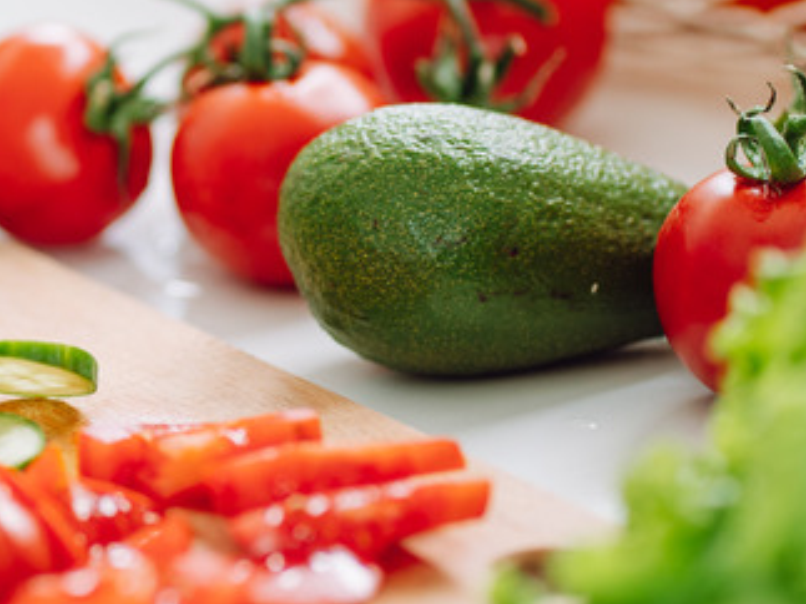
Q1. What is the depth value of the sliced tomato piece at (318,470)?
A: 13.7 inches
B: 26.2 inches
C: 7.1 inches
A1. B

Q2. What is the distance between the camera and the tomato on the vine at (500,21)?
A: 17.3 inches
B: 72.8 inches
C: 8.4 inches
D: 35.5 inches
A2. D

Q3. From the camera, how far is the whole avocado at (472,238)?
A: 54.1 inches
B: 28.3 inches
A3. B

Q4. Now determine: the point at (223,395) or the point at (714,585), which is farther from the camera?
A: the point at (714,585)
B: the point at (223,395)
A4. B

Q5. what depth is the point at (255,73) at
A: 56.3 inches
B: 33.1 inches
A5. B

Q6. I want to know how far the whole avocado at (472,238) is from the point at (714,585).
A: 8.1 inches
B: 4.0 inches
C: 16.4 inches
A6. A

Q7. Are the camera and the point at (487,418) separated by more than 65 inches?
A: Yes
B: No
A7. B

